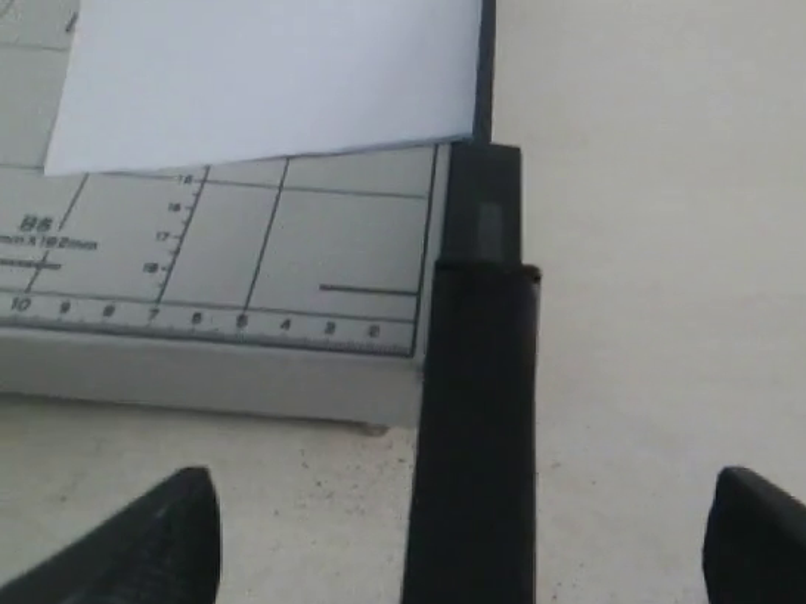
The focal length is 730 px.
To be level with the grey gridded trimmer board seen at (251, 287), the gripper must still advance 0.064 m.
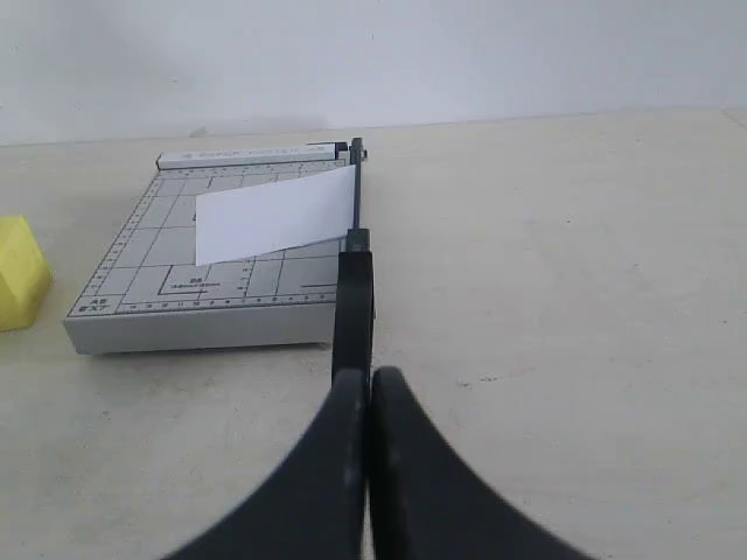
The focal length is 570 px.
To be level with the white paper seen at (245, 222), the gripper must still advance 0.325 m.
